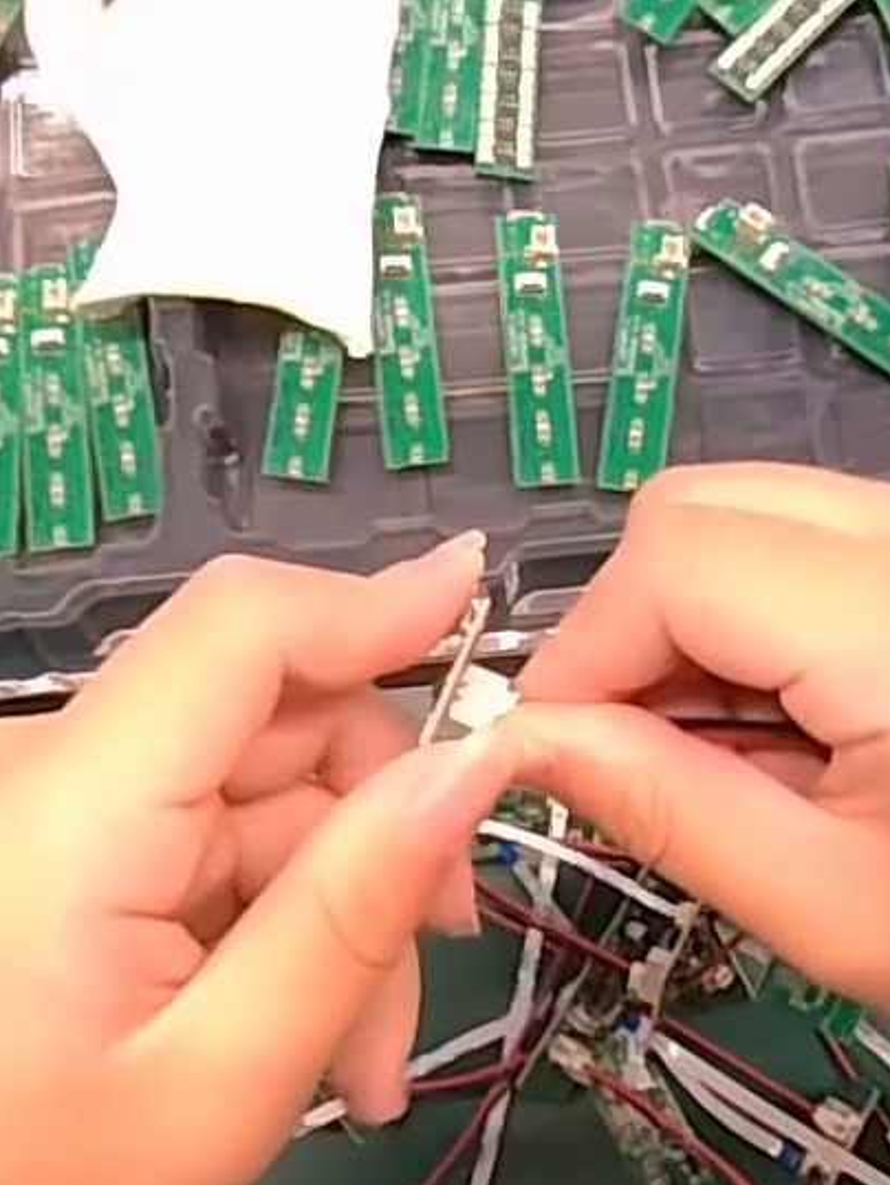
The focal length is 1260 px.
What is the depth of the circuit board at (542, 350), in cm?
35.4
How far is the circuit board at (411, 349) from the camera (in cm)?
35.4
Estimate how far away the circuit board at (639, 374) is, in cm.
35.3
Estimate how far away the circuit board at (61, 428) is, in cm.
34.9
